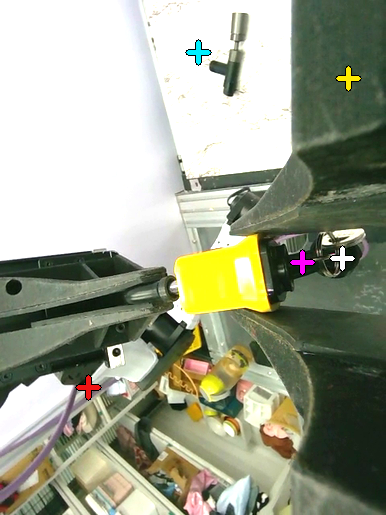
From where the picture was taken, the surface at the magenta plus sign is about 4.6 in away.
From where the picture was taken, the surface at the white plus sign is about 4.5 in away.
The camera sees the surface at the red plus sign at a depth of 25.3 in.
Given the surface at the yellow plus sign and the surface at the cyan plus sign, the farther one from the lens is the surface at the cyan plus sign.
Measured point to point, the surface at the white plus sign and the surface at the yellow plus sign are 3.7 in apart.
